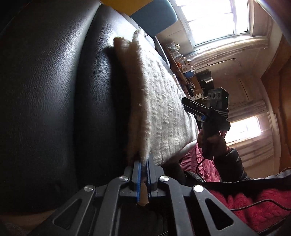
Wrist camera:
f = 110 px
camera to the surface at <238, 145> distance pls 7.5 feet, roughly.
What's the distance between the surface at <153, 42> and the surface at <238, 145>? Estimated: 10.8 feet.
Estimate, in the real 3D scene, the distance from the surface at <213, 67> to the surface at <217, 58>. My estimate is 2.2 feet.
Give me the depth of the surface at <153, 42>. The surface at <153, 42> sits about 2.8 feet away.
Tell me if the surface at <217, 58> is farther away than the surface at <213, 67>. no
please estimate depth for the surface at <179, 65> 4.5 feet or so.
